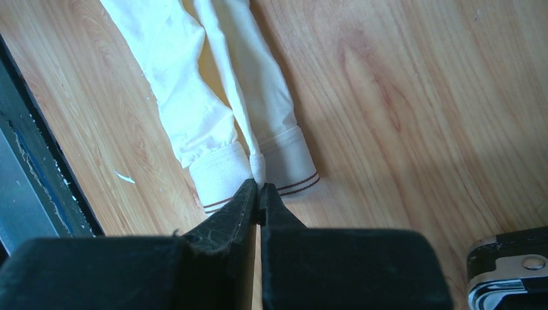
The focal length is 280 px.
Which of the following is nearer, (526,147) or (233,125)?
(526,147)

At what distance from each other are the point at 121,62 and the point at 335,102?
0.594ft

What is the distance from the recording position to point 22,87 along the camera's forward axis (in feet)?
1.18

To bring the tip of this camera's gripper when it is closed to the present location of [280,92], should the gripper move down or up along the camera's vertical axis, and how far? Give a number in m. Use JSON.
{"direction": "up", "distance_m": 0.050}

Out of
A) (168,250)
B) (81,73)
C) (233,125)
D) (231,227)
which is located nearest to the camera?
(168,250)

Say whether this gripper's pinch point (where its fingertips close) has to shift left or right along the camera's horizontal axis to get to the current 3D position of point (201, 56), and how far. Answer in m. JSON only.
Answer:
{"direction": "left", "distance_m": 0.032}

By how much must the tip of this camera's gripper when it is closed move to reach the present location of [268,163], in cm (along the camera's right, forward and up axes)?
(0.4, 0.0, 1.2)

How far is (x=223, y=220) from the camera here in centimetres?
8.9

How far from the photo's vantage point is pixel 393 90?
12.5cm

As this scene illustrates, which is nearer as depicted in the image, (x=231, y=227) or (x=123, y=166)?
(x=231, y=227)

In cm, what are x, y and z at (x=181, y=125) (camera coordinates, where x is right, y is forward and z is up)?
(-5.3, 16.6, 1.7)

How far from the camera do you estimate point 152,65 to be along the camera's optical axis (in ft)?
0.58

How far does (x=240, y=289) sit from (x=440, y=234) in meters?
0.11

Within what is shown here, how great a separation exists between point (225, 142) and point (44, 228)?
50.0 cm

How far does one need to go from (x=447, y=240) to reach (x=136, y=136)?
239mm

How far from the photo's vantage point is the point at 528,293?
8.8 cm

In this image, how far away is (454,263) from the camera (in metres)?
0.13

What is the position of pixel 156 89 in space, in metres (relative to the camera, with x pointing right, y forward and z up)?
(-0.074, 0.178, 0.041)

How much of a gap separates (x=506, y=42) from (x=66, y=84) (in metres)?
0.35

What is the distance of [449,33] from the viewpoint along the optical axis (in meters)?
0.11

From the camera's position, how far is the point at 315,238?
0.03 metres

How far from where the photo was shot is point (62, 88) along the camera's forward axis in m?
0.29

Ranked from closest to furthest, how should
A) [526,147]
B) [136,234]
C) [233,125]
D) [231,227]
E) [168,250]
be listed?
1. [168,250]
2. [231,227]
3. [526,147]
4. [233,125]
5. [136,234]

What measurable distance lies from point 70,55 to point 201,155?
0.20 meters

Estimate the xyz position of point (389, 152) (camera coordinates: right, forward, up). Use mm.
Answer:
(57, 134, 0)

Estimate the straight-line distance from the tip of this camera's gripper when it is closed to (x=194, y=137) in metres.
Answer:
0.05

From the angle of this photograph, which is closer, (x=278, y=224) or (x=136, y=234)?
(x=278, y=224)
